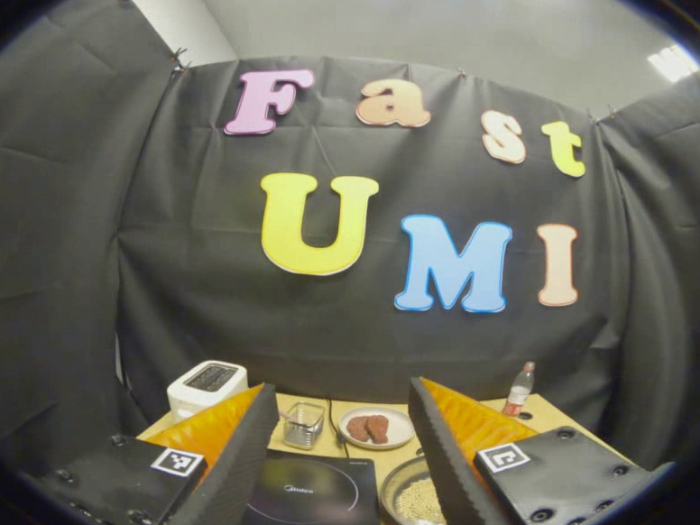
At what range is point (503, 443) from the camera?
0.255 feet

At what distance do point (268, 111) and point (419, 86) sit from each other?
56.9cm

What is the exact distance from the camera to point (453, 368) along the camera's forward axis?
86.0 cm

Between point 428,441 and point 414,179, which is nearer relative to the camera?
point 428,441

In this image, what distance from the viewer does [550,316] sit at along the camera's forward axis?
2.837ft

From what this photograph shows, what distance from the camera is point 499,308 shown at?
2.813ft

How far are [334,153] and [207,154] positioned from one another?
0.430 meters

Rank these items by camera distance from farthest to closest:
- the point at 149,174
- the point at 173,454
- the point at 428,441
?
the point at 149,174
the point at 428,441
the point at 173,454

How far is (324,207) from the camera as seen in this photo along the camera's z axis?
83.9 cm

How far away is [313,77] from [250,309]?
959mm

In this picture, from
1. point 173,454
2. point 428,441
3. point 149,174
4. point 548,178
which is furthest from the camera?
point 548,178

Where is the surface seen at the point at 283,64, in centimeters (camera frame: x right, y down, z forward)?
(-24.5, -87.5, 84.8)

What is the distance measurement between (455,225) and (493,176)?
0.258 m

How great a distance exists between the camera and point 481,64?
1.644m

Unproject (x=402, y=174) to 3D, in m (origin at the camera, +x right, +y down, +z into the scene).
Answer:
(0.166, -0.309, 0.848)

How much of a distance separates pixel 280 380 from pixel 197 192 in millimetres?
743

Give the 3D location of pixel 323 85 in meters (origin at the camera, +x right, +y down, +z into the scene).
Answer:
(-0.086, -0.725, 0.853)

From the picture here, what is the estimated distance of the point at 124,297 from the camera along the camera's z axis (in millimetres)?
773

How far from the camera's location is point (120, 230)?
2.538 feet

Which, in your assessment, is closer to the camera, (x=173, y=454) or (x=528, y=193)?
(x=173, y=454)

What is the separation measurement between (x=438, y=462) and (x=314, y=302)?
30.10 inches

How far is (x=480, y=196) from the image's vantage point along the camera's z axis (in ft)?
2.797

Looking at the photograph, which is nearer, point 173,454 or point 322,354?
point 173,454
